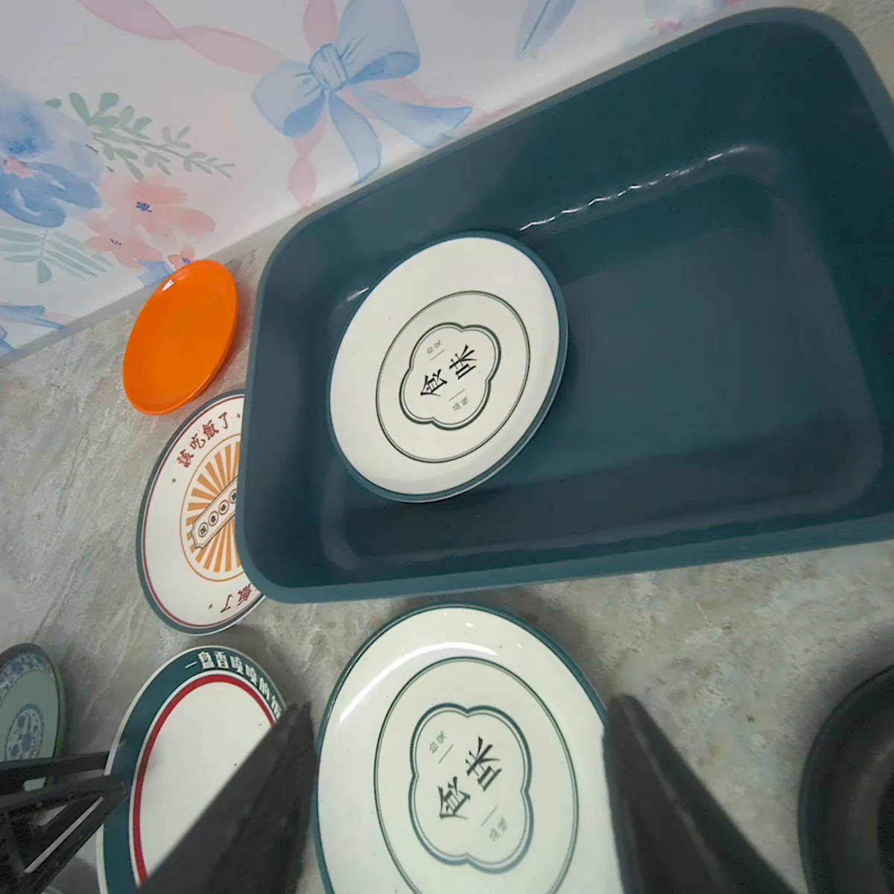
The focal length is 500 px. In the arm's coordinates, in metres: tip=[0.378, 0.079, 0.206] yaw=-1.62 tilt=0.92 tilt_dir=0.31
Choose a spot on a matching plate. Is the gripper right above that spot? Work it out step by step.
Matching plate: pixel (455, 766)
Where the gripper would land: (613, 690)
Offset right in the image ≈ -0.088 m
Offset up in the image ≈ -0.038 m
Image right, in the arm's axes = (cos(yaw), sin(yaw)) = (cos(-1.62), sin(-1.62)) = (-0.049, -0.999)
Image up, in the arm's axes = (-sin(yaw), cos(yaw)) = (0.999, -0.049)
Move = offset right × image right + offset up × image up = -0.088 × (-0.049, -0.999) + (-0.038) × (0.999, -0.049) = (-0.034, 0.090) m
Target = tip + move = (0.378, 0.079) + (-0.034, 0.090) = (0.344, 0.169) m
Distance to move = √((-0.034)² + 0.090²) = 0.096 m
Lined up (within 0.02 m)? 0.096 ≥ 0.02, so no
